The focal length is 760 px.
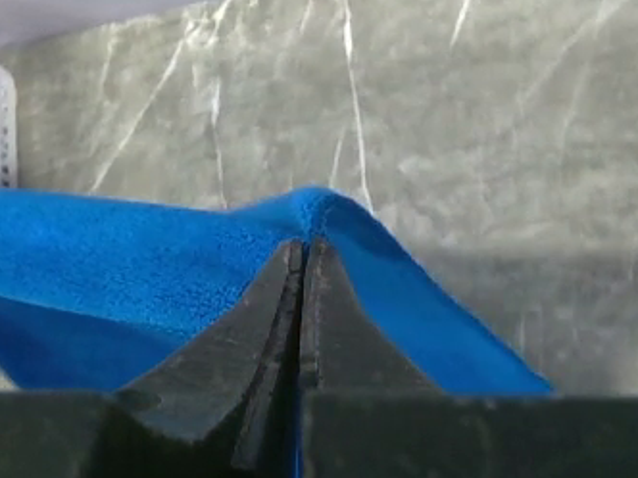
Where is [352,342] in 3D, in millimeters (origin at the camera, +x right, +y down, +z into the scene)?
(4, 13, 95)

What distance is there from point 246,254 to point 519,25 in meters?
0.277

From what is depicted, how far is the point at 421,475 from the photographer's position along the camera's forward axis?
0.107 ft

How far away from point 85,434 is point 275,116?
43.4cm

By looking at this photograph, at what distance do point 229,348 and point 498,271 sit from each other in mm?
300

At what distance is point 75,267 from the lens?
190 millimetres

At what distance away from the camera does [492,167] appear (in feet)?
1.261

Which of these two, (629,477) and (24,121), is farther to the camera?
(24,121)

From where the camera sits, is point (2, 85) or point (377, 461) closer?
point (377, 461)

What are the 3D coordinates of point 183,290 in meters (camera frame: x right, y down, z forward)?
(-0.031, 0.012, 0.175)

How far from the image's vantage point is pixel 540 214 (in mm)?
369

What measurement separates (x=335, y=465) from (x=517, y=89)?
1.228 feet

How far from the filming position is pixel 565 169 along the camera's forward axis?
1.198 ft

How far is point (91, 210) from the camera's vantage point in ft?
0.627

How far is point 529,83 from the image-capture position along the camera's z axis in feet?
1.246

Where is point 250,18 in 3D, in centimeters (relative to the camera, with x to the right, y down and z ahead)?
(-4.4, -14.3, 48.0)

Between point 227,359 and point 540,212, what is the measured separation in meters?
0.305

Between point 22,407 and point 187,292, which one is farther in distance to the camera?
point 187,292

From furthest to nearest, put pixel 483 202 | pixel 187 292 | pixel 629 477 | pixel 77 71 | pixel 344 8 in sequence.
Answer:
1. pixel 77 71
2. pixel 344 8
3. pixel 483 202
4. pixel 187 292
5. pixel 629 477

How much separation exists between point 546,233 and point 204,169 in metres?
0.221

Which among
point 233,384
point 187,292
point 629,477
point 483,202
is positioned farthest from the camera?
point 483,202

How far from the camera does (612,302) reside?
34.7 cm

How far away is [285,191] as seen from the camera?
0.448m
